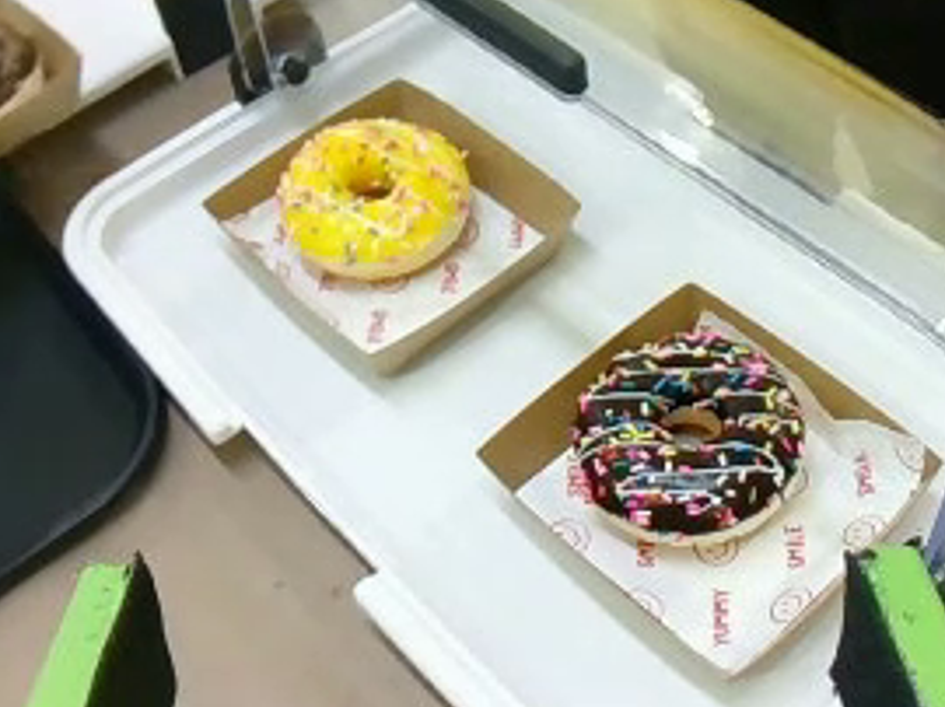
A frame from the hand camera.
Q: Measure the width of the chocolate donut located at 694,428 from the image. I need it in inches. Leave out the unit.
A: 4
